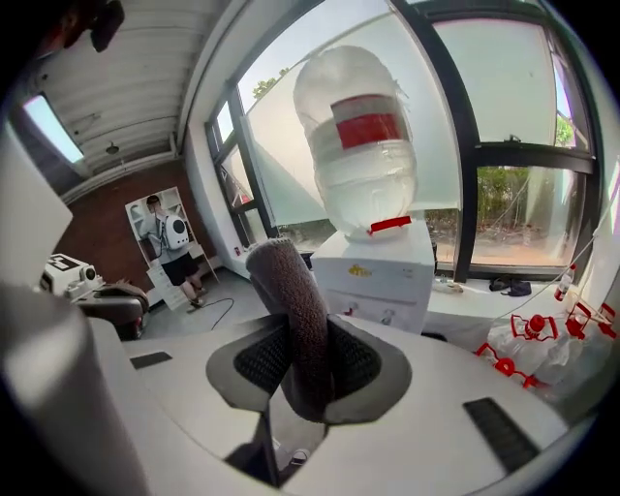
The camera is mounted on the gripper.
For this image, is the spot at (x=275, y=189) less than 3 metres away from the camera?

yes

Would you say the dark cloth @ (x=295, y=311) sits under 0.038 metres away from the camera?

no

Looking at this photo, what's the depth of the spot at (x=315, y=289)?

about 0.092 metres

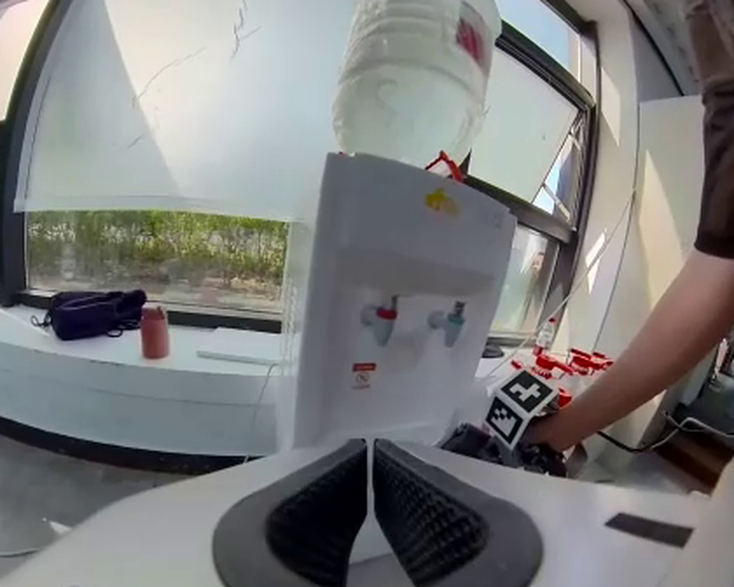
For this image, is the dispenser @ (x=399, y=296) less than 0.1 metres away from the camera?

no

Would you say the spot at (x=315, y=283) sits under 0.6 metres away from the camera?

yes

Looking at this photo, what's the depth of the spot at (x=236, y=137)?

about 0.781 metres

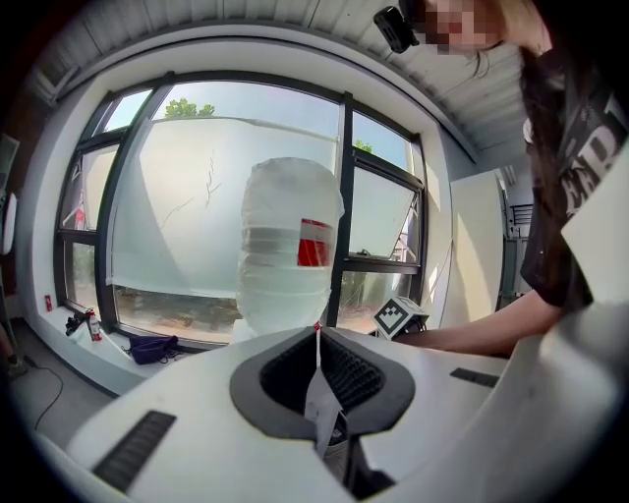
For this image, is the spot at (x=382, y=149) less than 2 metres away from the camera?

yes

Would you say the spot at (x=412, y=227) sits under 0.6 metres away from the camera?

no

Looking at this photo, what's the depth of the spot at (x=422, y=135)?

about 1.219 metres

